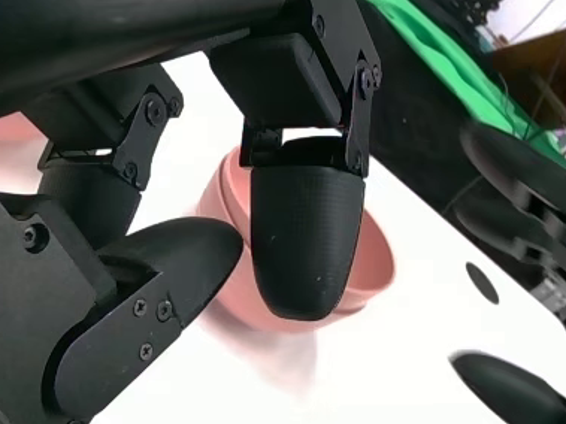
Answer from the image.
the pink bowl at 374,262 depth beyond the surface at 278,291:
24cm
further back: the surface at 444,273 or the surface at 439,23:
The surface at 439,23
the surface at 33,285-to-surface at 220,133 depth gap:
38cm
measured distance the surface at 444,273 to the pink bowl at 374,262:
26cm
the surface at 63,61 distance from the surface at 33,285:
4cm
lens-to-surface at 63,61 distance:
7cm
